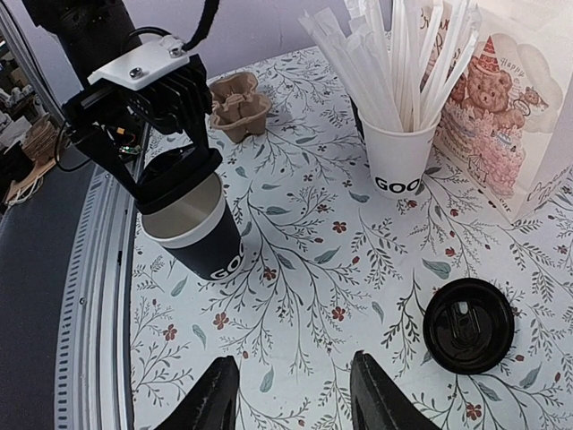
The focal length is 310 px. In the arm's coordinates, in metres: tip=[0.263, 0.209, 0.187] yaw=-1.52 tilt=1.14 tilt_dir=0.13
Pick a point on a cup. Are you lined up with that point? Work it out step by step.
Cup: at (211, 253)
Spot straight below the gripper: (330, 403)
Gap right in the picture ≈ -0.096 m
Gap up in the picture ≈ 0.132 m
Picture right, in the arm's axes = (cos(yaw), sin(yaw)) = (cos(-1.52), sin(-1.52)) = (0.051, -0.999)
Picture up, in the arm's axes = (-sin(yaw), cos(yaw)) = (0.999, 0.051)
Move = gap right × picture right + gap up × picture up = -0.096 × (0.051, -0.999) + 0.132 × (0.999, 0.051) = (0.127, 0.103) m
New position = tip + move = (0.263, 0.209) + (0.127, 0.103) = (0.390, 0.312) m
Distance to move = √(0.127² + 0.103²) = 0.164 m
Lined up (within 0.02 m)? 0.164 ≥ 0.02, so no
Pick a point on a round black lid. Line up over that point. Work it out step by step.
Round black lid: at (179, 177)
Spot straight below the gripper: (330, 403)
Gap right in the picture ≈ -0.090 m
Gap up in the picture ≈ 0.145 m
Picture right, in the arm's axes = (cos(yaw), sin(yaw)) = (cos(-1.52), sin(-1.52)) = (0.051, -0.999)
Picture up, in the arm's axes = (-sin(yaw), cos(yaw)) = (0.999, 0.051)
Move = gap right × picture right + gap up × picture up = -0.090 × (0.051, -0.999) + 0.145 × (0.999, 0.051) = (0.140, 0.097) m
New position = tip + move = (0.263, 0.209) + (0.140, 0.097) = (0.403, 0.306) m
Distance to move = √(0.140² + 0.097²) = 0.170 m
Already lined up (within 0.02 m)? 0.170 ≥ 0.02, so no
